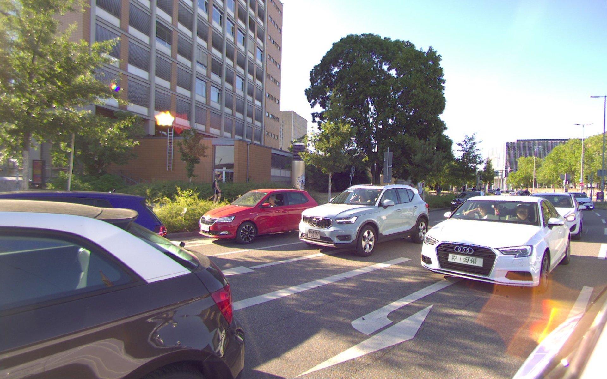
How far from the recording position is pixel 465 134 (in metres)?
33.5

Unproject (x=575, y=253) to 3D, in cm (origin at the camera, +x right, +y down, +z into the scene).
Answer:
(644, 153, 733)

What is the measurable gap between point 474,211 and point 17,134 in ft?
34.9

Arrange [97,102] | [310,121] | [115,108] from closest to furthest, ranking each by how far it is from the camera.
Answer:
[97,102]
[310,121]
[115,108]

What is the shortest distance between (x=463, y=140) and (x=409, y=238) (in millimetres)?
28211

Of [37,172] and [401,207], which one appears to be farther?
[37,172]

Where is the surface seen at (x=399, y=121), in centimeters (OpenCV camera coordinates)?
(1089, -678, 3408)

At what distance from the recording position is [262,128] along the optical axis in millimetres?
58733

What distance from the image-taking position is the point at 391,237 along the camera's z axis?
7.79m

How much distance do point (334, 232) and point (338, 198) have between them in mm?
1906

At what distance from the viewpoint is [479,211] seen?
6.74 meters

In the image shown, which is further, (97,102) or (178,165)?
(178,165)

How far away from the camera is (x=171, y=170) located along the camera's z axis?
1128 inches

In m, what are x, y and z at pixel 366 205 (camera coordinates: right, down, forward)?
(1.58, 0.45, 7.39)

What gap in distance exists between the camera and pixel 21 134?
8.01 m

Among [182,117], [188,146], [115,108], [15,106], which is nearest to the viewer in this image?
[15,106]

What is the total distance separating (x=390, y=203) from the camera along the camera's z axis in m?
7.63

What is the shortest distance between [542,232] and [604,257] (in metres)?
3.86

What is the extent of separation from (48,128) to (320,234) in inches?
278

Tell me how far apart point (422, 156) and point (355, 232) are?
61.1 ft

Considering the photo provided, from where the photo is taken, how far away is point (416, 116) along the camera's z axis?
32350 mm

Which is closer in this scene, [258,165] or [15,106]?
[15,106]

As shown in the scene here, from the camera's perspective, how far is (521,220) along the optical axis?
5.05 meters
